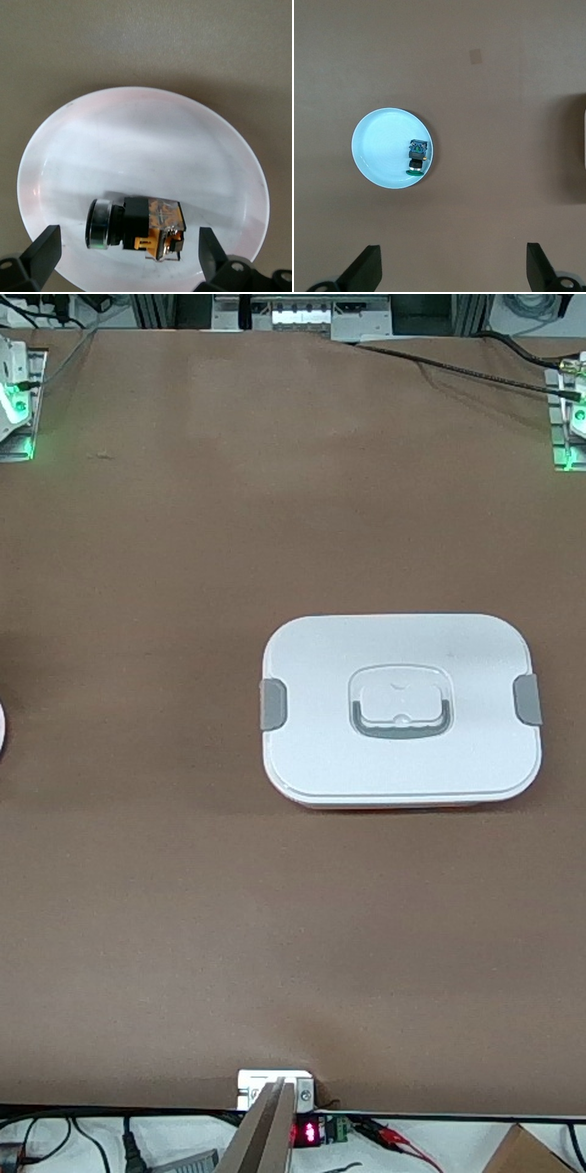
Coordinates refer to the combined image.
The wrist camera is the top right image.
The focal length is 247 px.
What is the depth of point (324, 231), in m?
0.62
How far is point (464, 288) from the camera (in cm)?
64.1
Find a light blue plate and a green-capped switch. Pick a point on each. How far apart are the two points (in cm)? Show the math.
Light blue plate: at (377, 156), depth: about 57.8 cm
Green-capped switch: at (416, 156), depth: about 54.0 cm
Offset in the image plane: about 10.0 cm
Depth offset = 57.8 - 54.0 = 3.8 cm
Straight-line distance = sqrt(offset in the image plane^2 + depth offset^2) = sqrt(10.0^2 + 3.8^2) = 10.7 cm
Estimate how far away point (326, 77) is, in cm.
54.7
